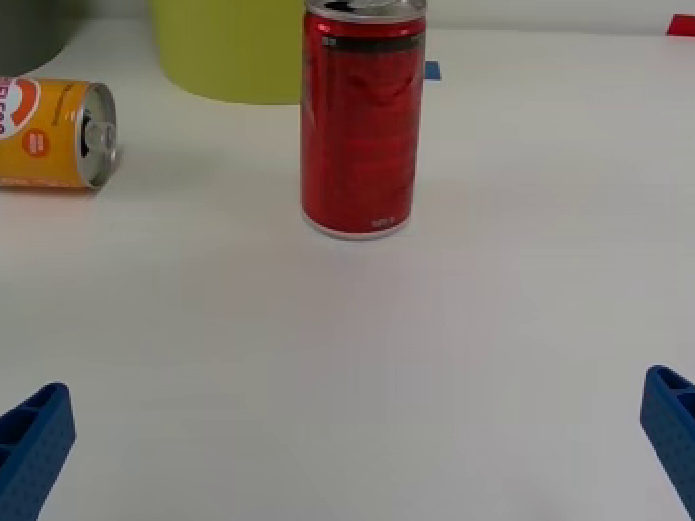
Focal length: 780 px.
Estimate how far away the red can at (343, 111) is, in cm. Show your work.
True span: about 5.0 cm
Edge pixels: (302, 110), (418, 113)
Span in pixels = sqrt((418 - 302)^2 + (113 - 110)^2) = 116 px
Depth = focal length * true span / span in pixels = 780 * 5.0 / 116 = 33.6 cm
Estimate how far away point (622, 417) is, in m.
0.265
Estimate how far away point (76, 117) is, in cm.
35.7
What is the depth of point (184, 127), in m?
0.459
